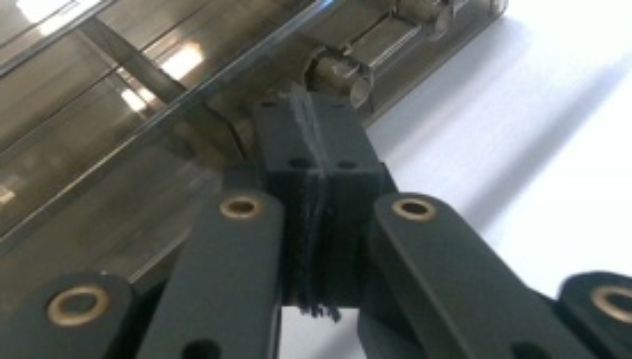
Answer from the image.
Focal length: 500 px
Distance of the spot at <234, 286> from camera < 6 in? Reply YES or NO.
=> YES
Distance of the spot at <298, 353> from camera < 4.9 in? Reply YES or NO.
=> NO
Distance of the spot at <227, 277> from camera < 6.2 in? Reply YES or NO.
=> YES
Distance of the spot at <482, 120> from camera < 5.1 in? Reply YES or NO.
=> NO
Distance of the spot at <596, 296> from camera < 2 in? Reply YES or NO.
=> NO
